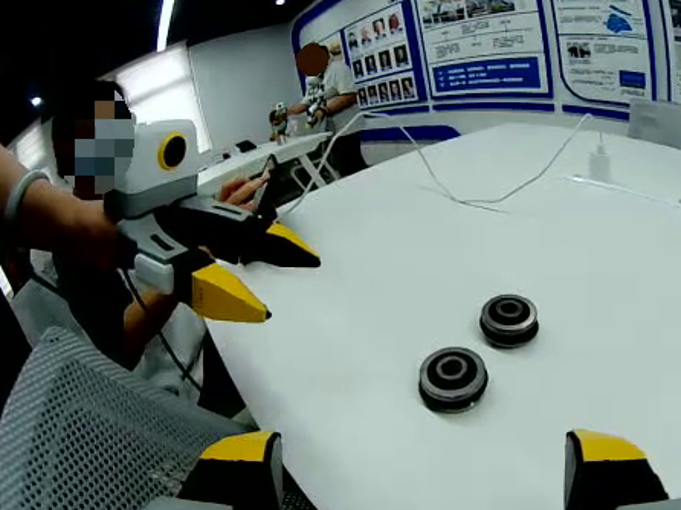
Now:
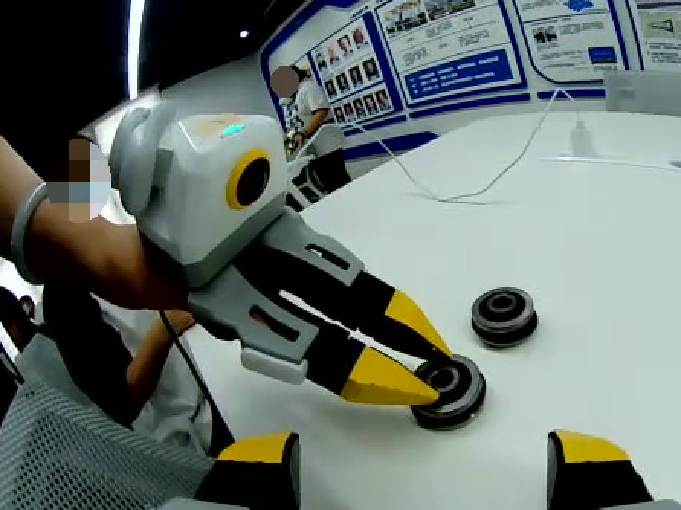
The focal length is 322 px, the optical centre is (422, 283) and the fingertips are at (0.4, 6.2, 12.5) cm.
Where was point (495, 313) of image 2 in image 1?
[502, 317]
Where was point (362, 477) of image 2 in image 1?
[365, 445]
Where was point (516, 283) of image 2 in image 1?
[522, 290]
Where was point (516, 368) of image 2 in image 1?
[518, 367]
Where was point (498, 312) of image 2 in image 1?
[505, 316]
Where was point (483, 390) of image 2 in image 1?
[486, 382]
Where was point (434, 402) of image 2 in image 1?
[440, 386]
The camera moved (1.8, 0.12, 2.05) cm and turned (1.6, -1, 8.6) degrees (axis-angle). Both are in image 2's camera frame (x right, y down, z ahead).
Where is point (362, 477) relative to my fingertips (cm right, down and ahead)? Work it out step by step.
Same point in image 1: (365, 445)
Lens distortion: too large to triangulate
Depth by eye ≈ 15.1 cm
Right of the camera ≈ -3.3 cm
Down from the camera ≈ 10.5 cm
Offset = (right, down, depth) - fingertips = (-3.3, 10.5, 15.1) - (0.4, 6.2, 12.5) = (-3.7, 4.3, 2.6) cm
Between the fingers? no
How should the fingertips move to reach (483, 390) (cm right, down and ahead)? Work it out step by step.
Same point in image 1: (486, 382)
Lens distortion: small
Corrected for the turn = (486, 382) rotated by (-1.6, 1, -8.6) degrees = (507, 381)
Shift in x = 507 - 483 = 24 px
Pixels from centre = 507 - 422 = 85 px
Depth = (focal length × move right - pixels from centre × move ahead) / shift = (322 × 1.8 - 85 × 2.05) / 24 = (579.6 - 174.25) / 24 = 405.35 / 24 = 16.9 cm
Right of the camera ≈ 3.4 cm
Down from the camera ≈ 5.9 cm
Offset = (right, down, depth) - fingertips = (3.4, 5.9, 16.9) - (0.4, 6.2, 12.5) = (3.0, -0.3, 4.4) cm
Between the fingers? no
